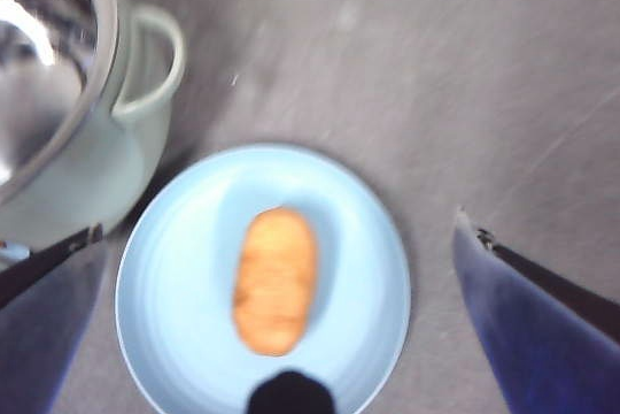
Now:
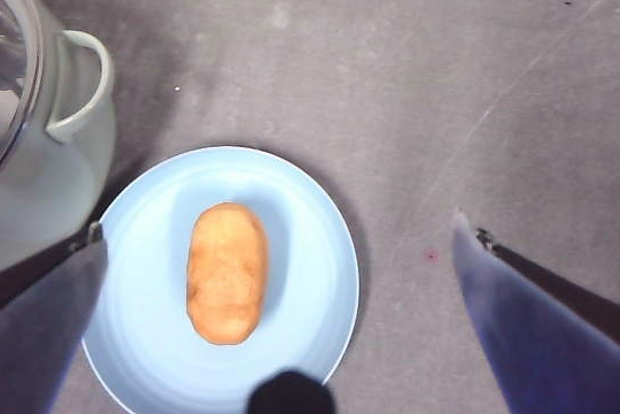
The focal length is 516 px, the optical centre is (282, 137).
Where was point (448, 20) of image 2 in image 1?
[525, 40]
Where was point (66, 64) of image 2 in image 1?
[136, 46]
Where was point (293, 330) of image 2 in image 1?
[332, 347]
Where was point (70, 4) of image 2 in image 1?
out of view
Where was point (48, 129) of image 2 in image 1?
[114, 114]
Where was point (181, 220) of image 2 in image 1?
[227, 217]
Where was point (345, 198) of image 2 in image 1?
[398, 215]
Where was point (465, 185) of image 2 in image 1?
[527, 218]
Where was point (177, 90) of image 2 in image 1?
[234, 81]
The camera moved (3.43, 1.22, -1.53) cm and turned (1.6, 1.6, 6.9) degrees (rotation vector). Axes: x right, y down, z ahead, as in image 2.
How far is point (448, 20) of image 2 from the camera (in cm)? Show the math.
Match in image 1: (525, 40)
Lens distortion: small
Corrected for the turn = (525, 40) rotated by (-1.6, -1.6, -6.9) degrees = (494, 29)
Shift in x = 494 - 448 = 46 px
Pixels from centre = 494 - 282 = 212 px
Depth = (focal length * move right - pixels from centre * move ahead) / shift = (516 * 3.43 - 212 * (-1.53)) / 46 = (1769.88 - (-324.36)) / 46 = 2094.24 / 46 = 45.5 cm
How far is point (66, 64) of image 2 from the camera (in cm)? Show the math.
Match in image 1: (136, 46)
Lens distortion: small
Corrected for the turn = (136, 46) rotated by (-1.6, -1.6, -6.9) degrees = (112, 79)
Shift in x = 112 - 66 = 46 px
Pixels from centre = 112 - 282 = -170 px
Depth = (focal length * move right - pixels from centre * move ahead) / shift = (516 * 3.43 - (-170) * (-1.53)) / 46 = (1769.88 - 260.1) / 46 = 1509.78 / 46 = 32.8 cm
